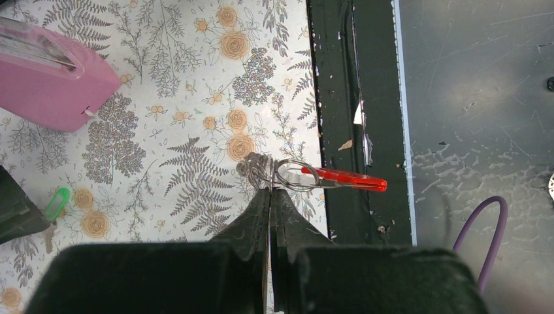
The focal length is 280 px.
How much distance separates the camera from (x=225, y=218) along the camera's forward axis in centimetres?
40.8

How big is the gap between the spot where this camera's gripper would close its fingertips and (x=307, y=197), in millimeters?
268

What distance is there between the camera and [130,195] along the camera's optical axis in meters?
0.403

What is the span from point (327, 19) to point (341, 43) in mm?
39

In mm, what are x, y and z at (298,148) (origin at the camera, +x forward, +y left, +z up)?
(408, -30, 17)

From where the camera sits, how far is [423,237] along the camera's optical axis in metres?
0.416

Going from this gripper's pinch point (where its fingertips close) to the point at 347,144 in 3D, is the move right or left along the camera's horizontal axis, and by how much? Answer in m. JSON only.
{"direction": "right", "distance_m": 0.103}

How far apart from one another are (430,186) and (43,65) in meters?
0.511

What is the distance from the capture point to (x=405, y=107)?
408 millimetres

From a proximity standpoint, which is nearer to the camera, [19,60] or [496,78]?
[19,60]

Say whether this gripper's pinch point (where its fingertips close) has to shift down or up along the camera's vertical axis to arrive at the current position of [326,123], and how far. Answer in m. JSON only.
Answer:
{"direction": "up", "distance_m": 0.072}

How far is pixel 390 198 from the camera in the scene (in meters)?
0.411

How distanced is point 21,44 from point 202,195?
260mm

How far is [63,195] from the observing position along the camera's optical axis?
39.5 cm

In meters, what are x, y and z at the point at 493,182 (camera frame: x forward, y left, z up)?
(0.416, -0.323, -0.033)

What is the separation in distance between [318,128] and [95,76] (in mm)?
301

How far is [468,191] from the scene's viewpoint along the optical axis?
0.416 meters

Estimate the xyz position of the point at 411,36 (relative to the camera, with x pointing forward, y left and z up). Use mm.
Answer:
(405, -193, 180)

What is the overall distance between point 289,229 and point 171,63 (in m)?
0.383

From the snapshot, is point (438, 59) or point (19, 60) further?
point (438, 59)

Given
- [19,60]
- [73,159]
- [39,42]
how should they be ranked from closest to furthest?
[19,60]
[39,42]
[73,159]

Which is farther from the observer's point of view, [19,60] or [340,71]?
[340,71]

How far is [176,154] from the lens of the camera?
0.403m

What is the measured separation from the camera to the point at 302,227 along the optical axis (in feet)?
0.299

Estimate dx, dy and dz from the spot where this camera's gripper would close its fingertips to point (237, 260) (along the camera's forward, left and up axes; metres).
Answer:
(-0.109, 0.004, 0.004)

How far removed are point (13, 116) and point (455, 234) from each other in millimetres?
666

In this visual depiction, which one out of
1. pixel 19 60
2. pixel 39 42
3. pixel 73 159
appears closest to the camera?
pixel 19 60
